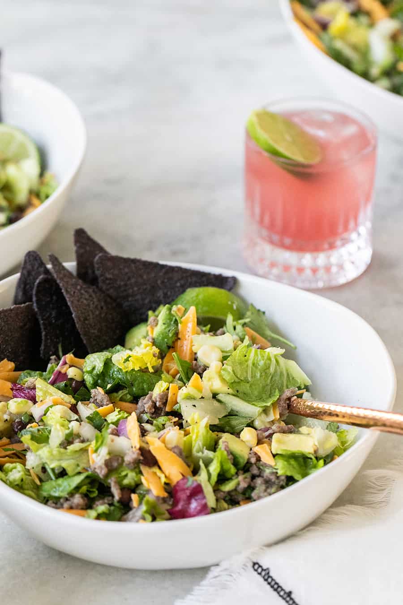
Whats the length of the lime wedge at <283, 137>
45 millimetres
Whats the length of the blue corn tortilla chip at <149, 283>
69 millimetres
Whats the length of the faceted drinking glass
106 millimetres
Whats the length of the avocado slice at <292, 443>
19 millimetres
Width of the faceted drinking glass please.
73 millimetres
